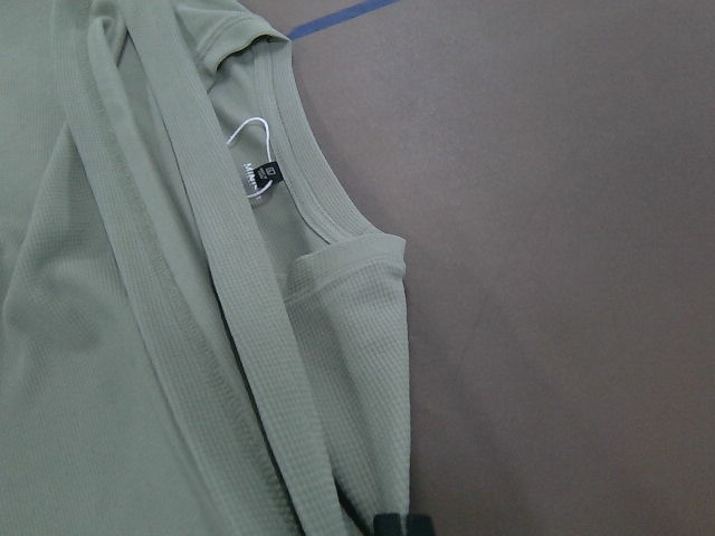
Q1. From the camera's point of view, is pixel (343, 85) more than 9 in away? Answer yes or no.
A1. Yes

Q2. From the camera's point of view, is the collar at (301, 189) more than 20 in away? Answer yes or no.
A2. No

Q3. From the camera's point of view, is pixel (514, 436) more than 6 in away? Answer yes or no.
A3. Yes

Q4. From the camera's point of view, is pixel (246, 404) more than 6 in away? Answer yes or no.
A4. Yes

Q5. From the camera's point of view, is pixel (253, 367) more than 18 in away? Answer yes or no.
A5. No

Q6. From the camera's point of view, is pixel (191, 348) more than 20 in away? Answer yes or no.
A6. No

